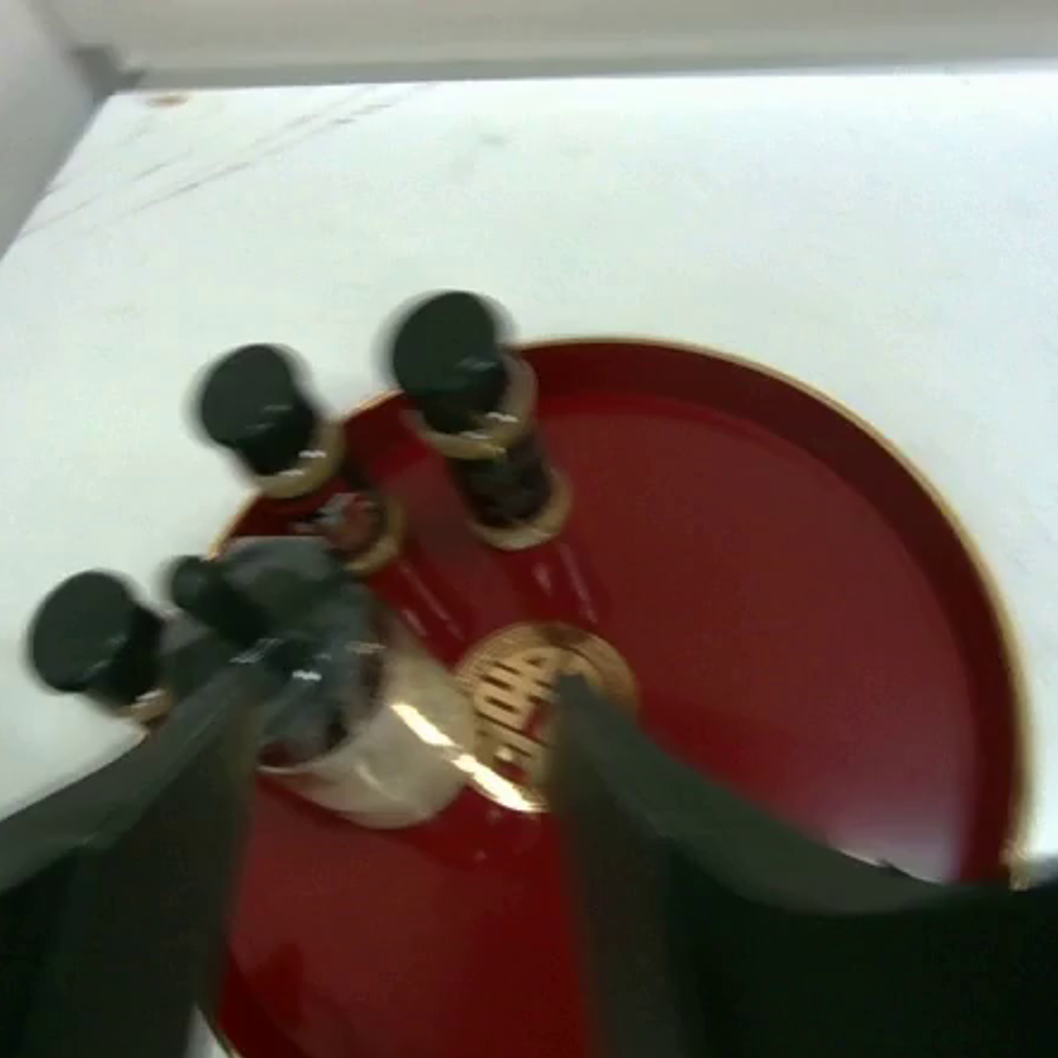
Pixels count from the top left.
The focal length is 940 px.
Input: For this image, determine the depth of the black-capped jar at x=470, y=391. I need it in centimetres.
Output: 28.6 cm
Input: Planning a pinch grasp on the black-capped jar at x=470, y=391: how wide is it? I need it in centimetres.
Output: 3.8 cm
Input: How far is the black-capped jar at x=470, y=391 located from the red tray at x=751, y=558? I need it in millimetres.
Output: 127 mm
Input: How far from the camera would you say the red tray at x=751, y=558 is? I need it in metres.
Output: 0.339 m
